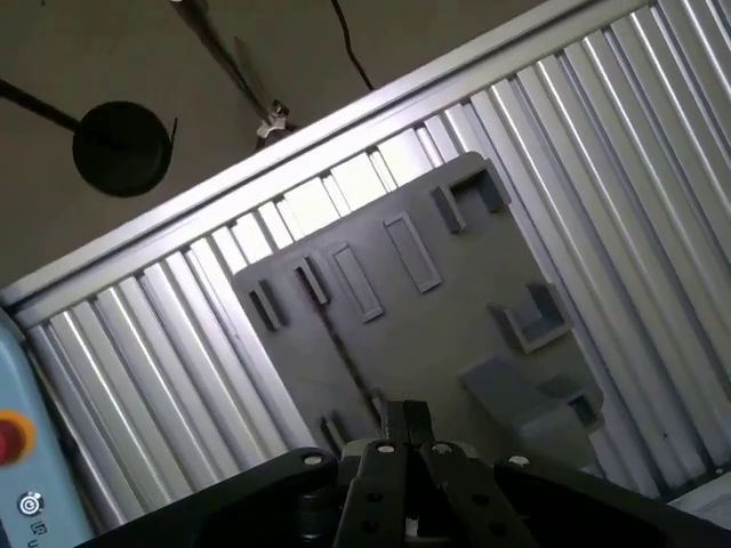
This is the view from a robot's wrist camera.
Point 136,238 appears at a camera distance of 33.4 centimeters.
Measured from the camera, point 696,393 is 34.3 centimeters away.
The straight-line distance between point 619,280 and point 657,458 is 14.1 centimeters.
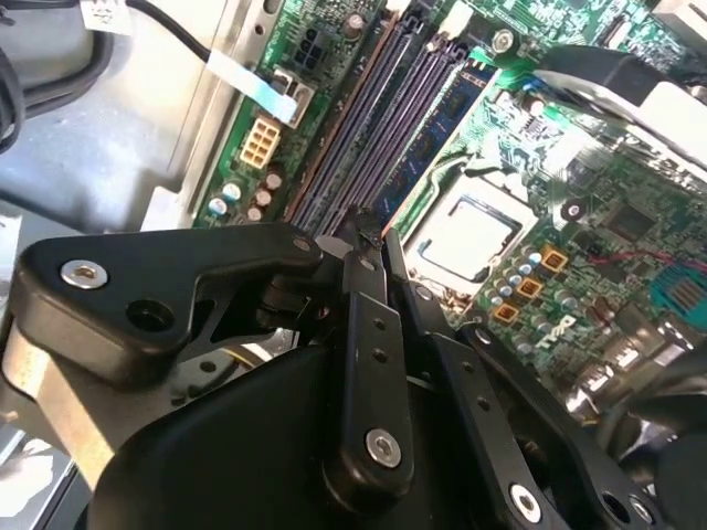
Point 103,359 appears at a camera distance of 6.4 centimeters.
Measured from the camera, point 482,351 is 11.2 centimeters away.
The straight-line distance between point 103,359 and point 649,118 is 13.9 centimeters.
